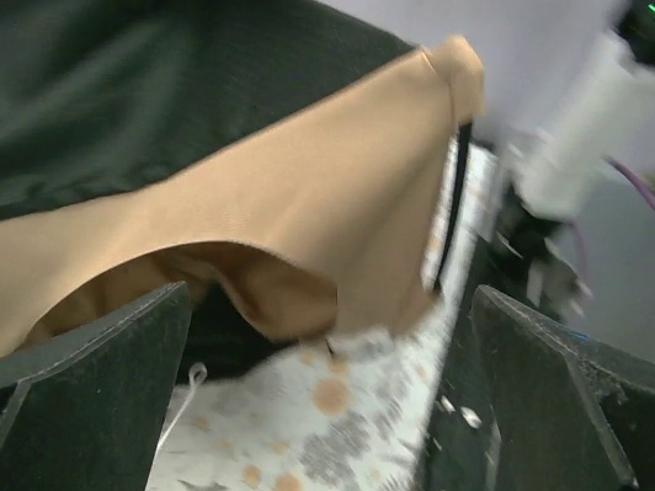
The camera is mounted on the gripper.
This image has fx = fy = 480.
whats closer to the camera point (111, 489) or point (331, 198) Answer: Point (111, 489).
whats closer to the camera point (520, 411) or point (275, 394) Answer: Point (520, 411).
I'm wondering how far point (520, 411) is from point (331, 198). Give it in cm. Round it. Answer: 17 cm.
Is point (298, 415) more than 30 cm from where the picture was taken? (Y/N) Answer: Y.
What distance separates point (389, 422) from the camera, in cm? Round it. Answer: 53 cm.
